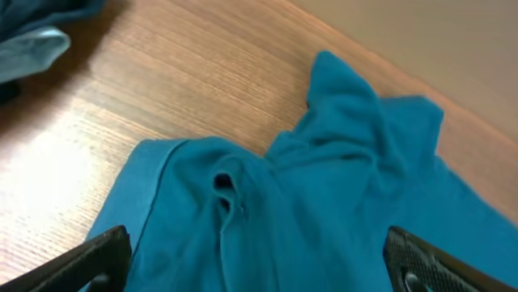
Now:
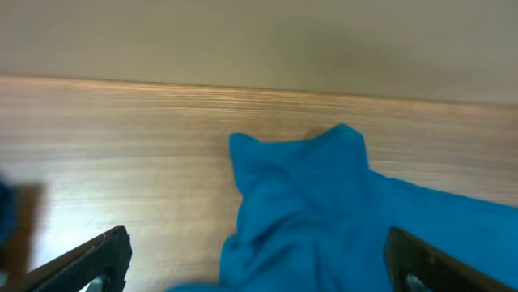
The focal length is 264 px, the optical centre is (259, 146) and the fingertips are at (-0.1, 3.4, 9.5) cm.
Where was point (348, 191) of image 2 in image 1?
[408, 157]
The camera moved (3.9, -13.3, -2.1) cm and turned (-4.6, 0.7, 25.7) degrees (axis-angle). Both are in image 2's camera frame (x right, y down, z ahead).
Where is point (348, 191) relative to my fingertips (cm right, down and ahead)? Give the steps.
Same point in image 1: (408, 157)
Lens distortion: small
With the camera's turn undone = (408, 157) rotated by (4.6, -0.7, -25.7) degrees = (391, 71)
Disparity in y = 71 - 191 = -120 px
Pixels from centre = 71 - 146 = -75 px
Depth = (focal length * move down - pixels from centre * move ahead) / disparity = (264 * (-13.3) - (-75) * (-2.1)) / (-120) = (-3511.2 - 157.5) / (-120) = -3668.7 / (-120) = 30.6 cm
Right of the camera = (x - centre x) * depth / focal length = (348 - 259) * 30.6 / 264 = 10.3 cm
Down from the camera = (y - centre y) * depth / focal length = (191 - 146) * 30.6 / 264 = 5.2 cm
Offset = (right, down, depth) - fingertips = (10.3, 5.2, 30.6) - (-0.1, 3.4, 9.5) = (10.4, 1.8, 21.1) cm
Would the fingertips close on that exact spot? no
